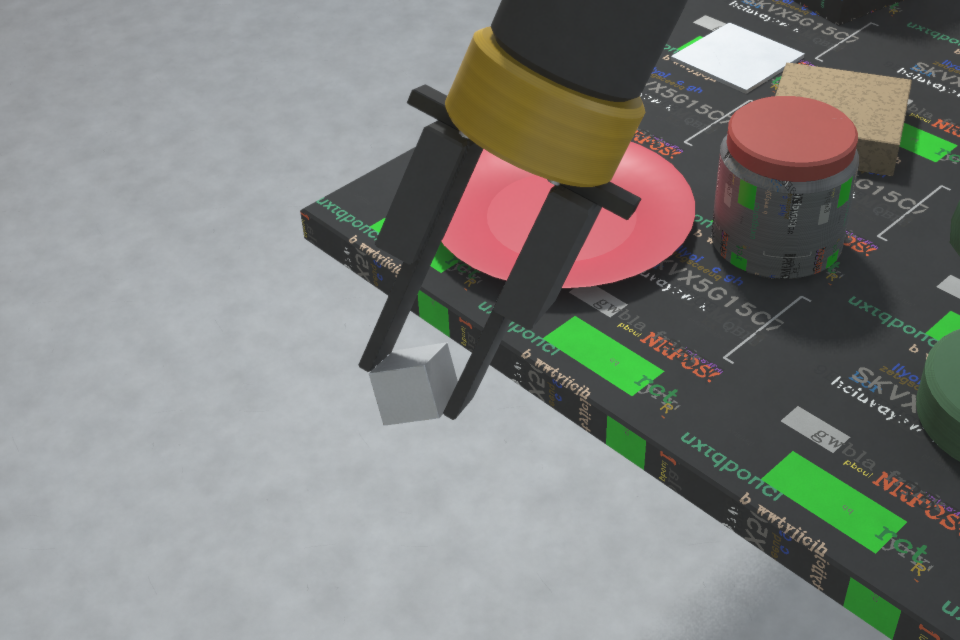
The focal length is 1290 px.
Prompt: Which is closer to where the photo was taken from, the tile near [737, 57] or the block near [414, 383]?
Response: block

Prompt: From where this photo was taken, how far away is the jar near [785, 187] in millimeters? Just the number.
Response: 814

Prompt: how much further is pixel [453, 48] than pixel [494, 208] from the cam
Give it in millimeters. Just the number.
Response: 1741

Prompt: how far away is pixel [732, 262] from the camera in this shot
Give it in millimeters. Just the number.
Response: 871

